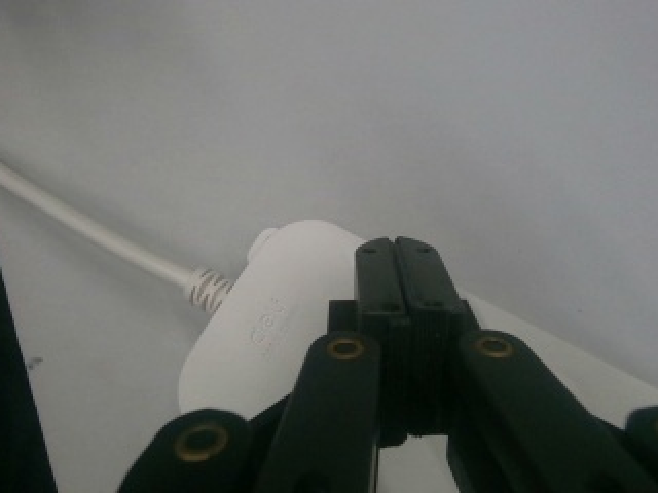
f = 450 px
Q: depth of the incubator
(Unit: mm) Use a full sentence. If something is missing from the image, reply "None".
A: None
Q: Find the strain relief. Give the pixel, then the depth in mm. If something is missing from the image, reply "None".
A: (204, 284), 139 mm
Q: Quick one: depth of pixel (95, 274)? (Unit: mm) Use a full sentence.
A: The estimated depth of pixel (95, 274) from the camera is 166 mm.
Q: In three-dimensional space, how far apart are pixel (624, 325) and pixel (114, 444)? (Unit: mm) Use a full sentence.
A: In the real scene, pixel (624, 325) and pixel (114, 444) are separated by 175 mm, point to point.
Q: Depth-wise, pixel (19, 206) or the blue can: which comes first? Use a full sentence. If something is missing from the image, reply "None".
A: None
